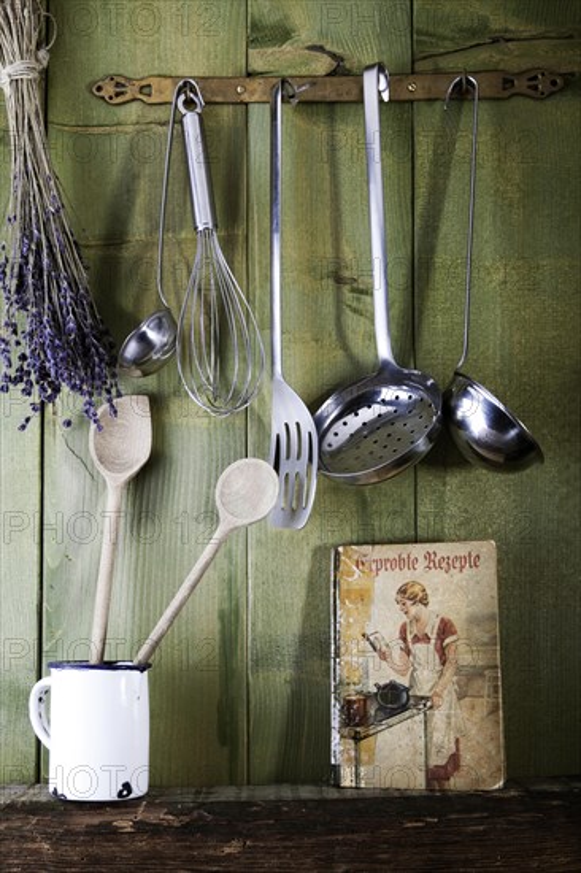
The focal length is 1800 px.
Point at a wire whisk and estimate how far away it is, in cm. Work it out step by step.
Position in the image: (211, 296)
Endpoints: (189, 80), (227, 413)
Size in pixels = sqrt((227 - 189)^2 + (413 - 80)^2) = 335 px
Real size: about 28.2 cm
Distance = focal length * real size / size in pixels = 1800 * 28.2 / 335 = 151.5 cm
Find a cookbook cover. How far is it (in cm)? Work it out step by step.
Position in the image: (418, 669)
Endpoints: (415, 545), (418, 789)
Size in pixels = sqrt((418 - 415)^2 + (789 - 545)^2) = 244 px
Real size: about 19.9 cm
Distance = focal length * real size / size in pixels = 1800 * 19.9 / 244 = 146.8 cm
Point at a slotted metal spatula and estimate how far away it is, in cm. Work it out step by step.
Position in the image: (284, 399)
Endpoints: (275, 88), (294, 526)
Size in pixels = sqrt((294 - 275)^2 + (526 - 88)^2) = 438 px
Real size: about 35.7 cm
Distance = focal length * real size / size in pixels = 1800 * 35.7 / 438 = 146.7 cm
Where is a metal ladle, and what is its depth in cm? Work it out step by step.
Position in the image: (394, 391)
Endpoints: (378, 64), (378, 480)
Size in pixels = 480 - 64 = 416 px
Real size: about 34.2 cm
Distance = focal length * real size / size in pixels = 1800 * 34.2 / 416 = 148.0 cm
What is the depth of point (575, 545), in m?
1.513
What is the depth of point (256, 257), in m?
1.520
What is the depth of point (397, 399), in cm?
147.9
